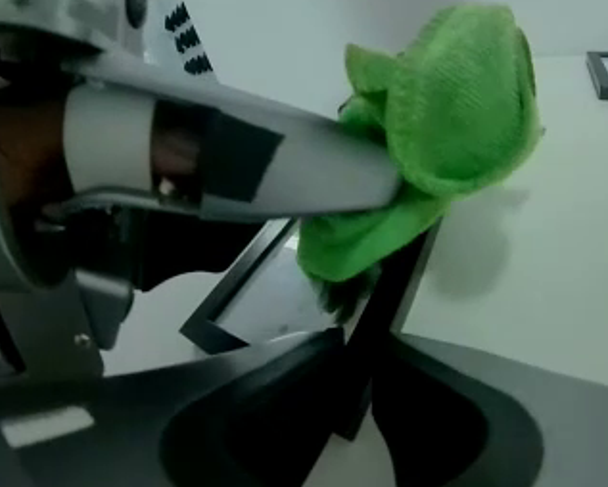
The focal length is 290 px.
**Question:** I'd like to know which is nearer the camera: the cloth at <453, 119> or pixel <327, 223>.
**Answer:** The closer one is the cloth at <453, 119>.

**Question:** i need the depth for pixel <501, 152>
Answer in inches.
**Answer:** It's roughly 2.8 in from the lens.

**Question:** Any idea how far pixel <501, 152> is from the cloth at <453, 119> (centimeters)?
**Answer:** Around 2.0 cm.

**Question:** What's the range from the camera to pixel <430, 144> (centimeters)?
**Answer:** Approximately 7.4 cm.

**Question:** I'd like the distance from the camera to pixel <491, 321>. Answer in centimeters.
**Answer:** Estimated at 11.1 cm.

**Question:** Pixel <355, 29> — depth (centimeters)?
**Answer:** Roughly 43.3 cm.

